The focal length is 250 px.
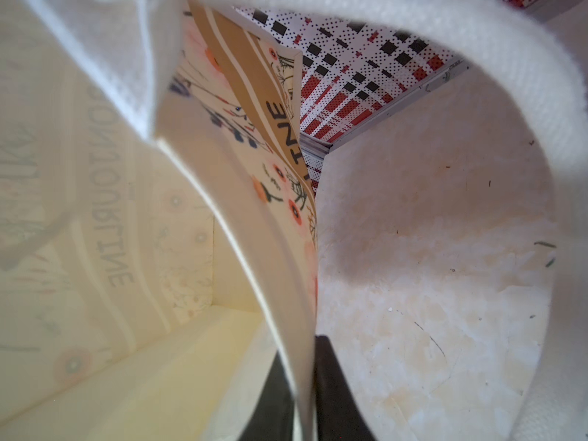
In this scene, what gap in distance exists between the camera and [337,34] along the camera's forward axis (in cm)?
40.1

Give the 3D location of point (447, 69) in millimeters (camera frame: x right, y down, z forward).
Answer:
(235, -216, 367)

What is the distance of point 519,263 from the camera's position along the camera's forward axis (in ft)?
0.690

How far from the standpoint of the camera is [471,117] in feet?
0.957

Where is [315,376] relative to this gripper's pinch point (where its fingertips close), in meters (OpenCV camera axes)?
(0.003, -0.005, -0.020)

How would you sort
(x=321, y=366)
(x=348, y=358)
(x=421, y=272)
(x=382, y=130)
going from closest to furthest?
(x=321, y=366), (x=421, y=272), (x=348, y=358), (x=382, y=130)

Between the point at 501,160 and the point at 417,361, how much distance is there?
21.9 cm

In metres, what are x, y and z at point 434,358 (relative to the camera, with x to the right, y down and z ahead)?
(0.148, 0.135, 0.256)

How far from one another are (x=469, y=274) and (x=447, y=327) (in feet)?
0.185

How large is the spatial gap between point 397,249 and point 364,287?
79mm

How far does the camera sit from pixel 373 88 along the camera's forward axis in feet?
1.585

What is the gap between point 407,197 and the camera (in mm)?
354

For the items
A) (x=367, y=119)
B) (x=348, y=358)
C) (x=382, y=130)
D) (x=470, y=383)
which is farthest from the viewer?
(x=367, y=119)

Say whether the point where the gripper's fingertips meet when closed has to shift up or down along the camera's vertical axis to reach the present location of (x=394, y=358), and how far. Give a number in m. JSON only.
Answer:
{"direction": "down", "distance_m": 0.107}

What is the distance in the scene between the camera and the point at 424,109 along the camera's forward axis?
0.371 metres

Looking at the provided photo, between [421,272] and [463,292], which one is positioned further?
[421,272]

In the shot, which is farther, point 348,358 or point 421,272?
point 348,358

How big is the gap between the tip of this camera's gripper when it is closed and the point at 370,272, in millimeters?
306

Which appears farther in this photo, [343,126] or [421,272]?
[343,126]

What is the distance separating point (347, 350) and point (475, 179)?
27.9cm

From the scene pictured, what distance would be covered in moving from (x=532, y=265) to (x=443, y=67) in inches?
12.65

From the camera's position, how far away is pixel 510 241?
0.221m

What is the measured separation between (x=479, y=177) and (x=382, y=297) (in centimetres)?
18.3

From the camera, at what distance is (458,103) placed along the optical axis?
316mm

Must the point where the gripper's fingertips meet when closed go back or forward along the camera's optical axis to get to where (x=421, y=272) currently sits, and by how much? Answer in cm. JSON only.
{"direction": "forward", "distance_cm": 20.2}

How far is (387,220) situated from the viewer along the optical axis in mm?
380

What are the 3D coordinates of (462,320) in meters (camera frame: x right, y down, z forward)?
(0.168, 0.092, 0.241)
